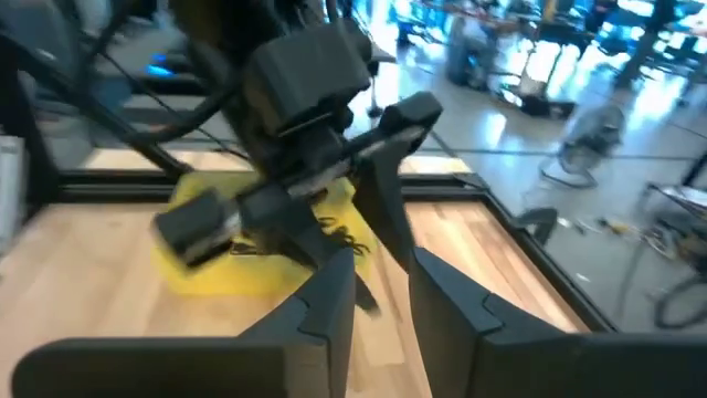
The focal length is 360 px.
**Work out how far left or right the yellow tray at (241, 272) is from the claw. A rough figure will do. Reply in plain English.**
Estimate: 14cm left.

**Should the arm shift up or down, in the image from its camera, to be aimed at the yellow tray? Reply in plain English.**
It's down.

